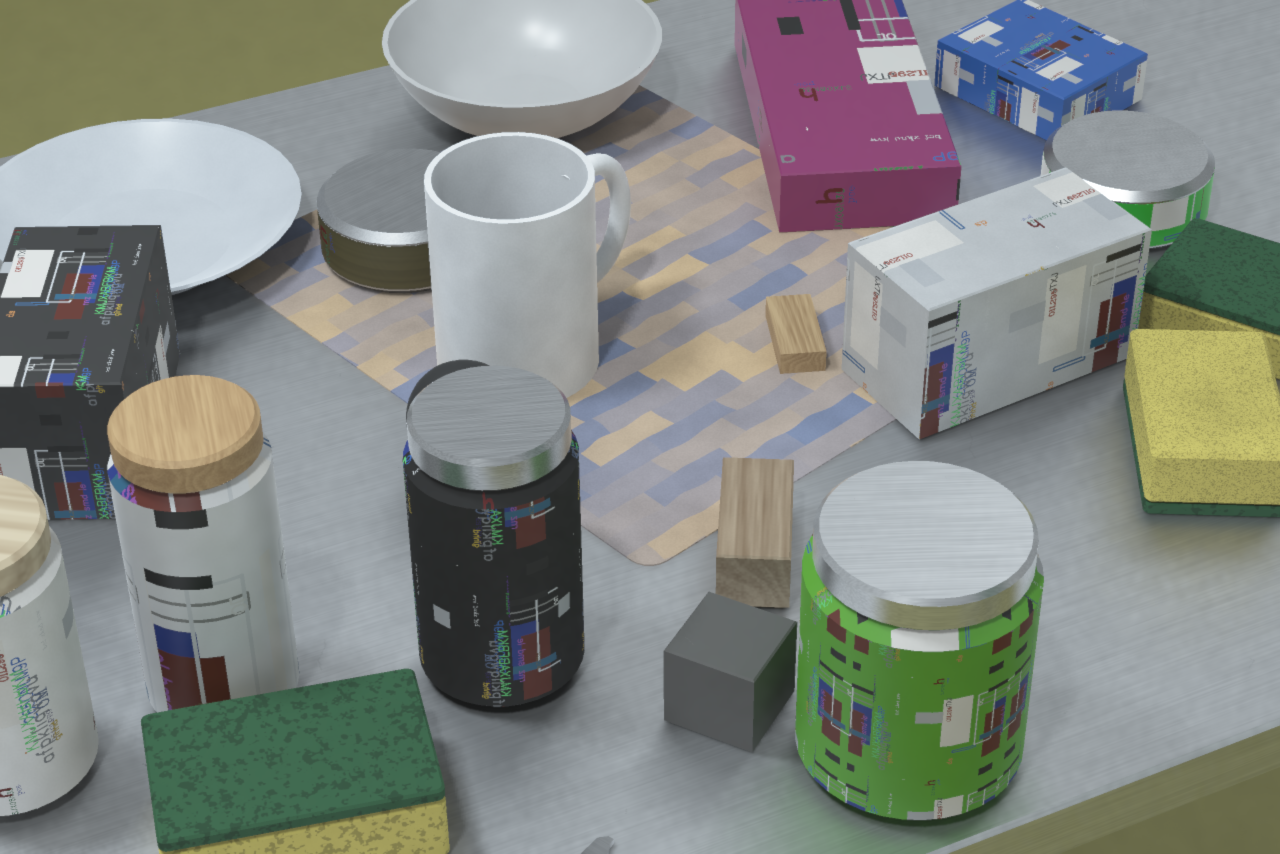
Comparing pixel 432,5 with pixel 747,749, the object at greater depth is pixel 432,5.
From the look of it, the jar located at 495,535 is 92.5 centimeters from the camera.
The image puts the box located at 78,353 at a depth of 105.2 centimeters.
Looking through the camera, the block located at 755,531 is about 102.7 centimeters away.
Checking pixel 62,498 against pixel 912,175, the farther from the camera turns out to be pixel 912,175.
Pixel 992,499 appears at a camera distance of 91.2 centimeters.
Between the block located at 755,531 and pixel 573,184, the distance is 20.3 centimeters.
